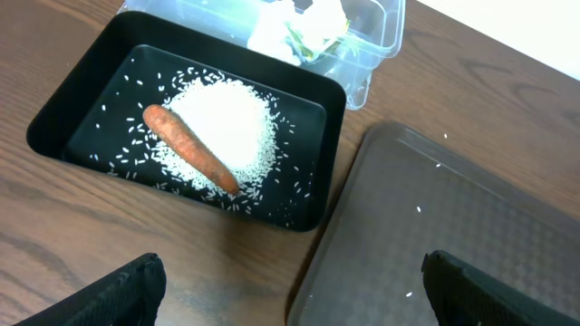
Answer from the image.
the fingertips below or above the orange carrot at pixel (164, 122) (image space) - below
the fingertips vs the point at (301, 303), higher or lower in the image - higher
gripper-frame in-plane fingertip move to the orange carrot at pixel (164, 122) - 5.0 in left / 0.8 in down
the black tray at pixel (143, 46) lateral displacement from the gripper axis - 7.2 in left
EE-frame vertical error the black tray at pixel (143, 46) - 1.7 in up
